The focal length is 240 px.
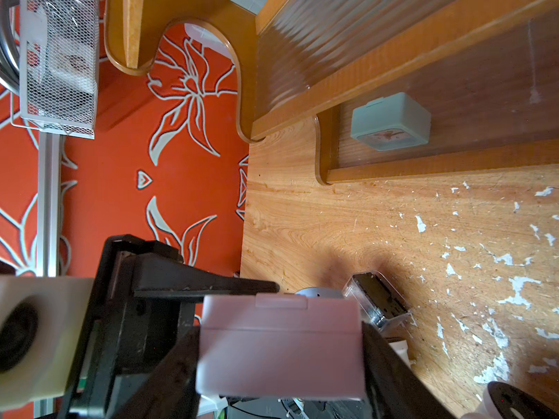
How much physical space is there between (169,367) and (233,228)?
0.66 metres

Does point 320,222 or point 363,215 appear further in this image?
point 320,222

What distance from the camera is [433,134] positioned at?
0.26 meters

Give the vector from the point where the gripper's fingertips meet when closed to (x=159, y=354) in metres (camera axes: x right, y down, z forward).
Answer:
(-0.072, 0.031, 0.045)

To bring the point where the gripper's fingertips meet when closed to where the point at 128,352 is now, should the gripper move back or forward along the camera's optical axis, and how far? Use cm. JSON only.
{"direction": "forward", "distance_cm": 3.0}

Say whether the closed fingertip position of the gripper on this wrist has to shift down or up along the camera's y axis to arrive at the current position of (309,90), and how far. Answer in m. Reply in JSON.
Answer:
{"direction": "up", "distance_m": 0.146}

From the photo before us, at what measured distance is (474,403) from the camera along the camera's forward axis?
0.23m

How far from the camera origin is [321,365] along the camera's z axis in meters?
0.08

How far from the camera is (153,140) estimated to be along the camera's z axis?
58.8 centimetres

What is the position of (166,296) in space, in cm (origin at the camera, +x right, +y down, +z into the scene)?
(-6.0, 4.3, 12.6)

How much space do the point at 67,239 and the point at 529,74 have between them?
772mm

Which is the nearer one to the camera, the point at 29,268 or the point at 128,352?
the point at 128,352

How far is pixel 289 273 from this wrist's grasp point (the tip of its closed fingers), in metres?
0.40

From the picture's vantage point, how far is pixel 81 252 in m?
0.54

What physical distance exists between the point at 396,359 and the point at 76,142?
2.194 feet

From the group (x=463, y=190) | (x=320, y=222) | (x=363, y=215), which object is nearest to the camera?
(x=463, y=190)

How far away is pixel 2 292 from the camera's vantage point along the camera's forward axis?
4.12 inches

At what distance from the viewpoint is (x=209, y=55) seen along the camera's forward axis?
637 mm

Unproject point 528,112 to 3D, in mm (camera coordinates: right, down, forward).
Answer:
(216, -78, 200)

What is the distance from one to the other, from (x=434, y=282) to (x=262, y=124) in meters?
0.26

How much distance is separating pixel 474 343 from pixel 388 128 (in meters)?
0.21

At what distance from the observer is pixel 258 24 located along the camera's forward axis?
0.949 feet

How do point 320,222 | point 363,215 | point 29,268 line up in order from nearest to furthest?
point 363,215, point 320,222, point 29,268

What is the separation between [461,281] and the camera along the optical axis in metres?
0.24

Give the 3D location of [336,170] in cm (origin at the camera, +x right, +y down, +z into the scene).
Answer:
(8.7, -5.6, 35.6)

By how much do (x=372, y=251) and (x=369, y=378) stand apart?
26.8 cm

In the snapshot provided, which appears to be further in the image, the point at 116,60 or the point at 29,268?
the point at 29,268
